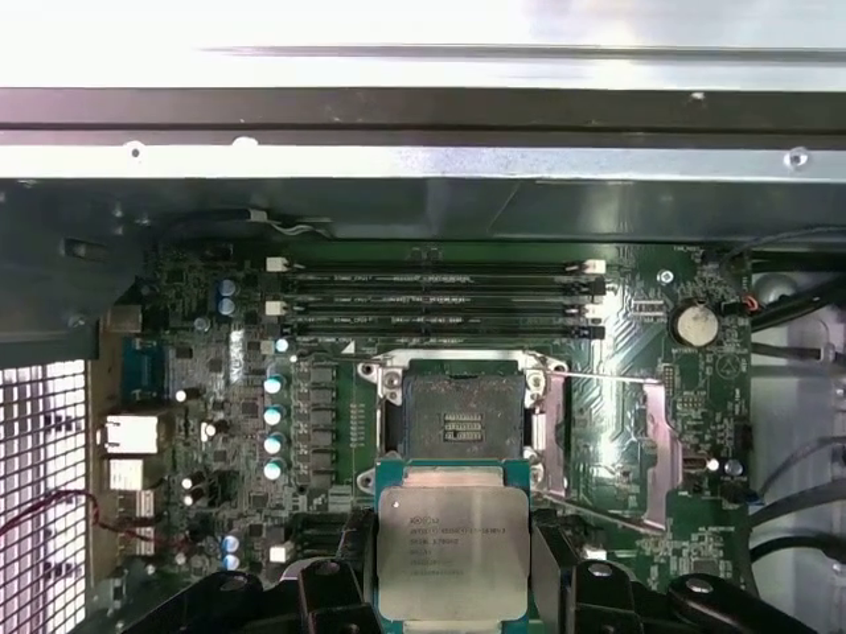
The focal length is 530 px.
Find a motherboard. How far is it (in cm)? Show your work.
Position in the image: (295, 362)
Opposite edges: (126, 409), (747, 415)
Size in pixels = √((747 − 126)² + (415 − 409)²) = 621 px
Real size ≈ 29.9 cm
Distance = focal length × real size / size in pixels = 530 × 29.9 / 621 = 25.5 cm
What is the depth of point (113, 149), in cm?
10.8
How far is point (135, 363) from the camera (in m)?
0.25
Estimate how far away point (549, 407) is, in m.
0.25
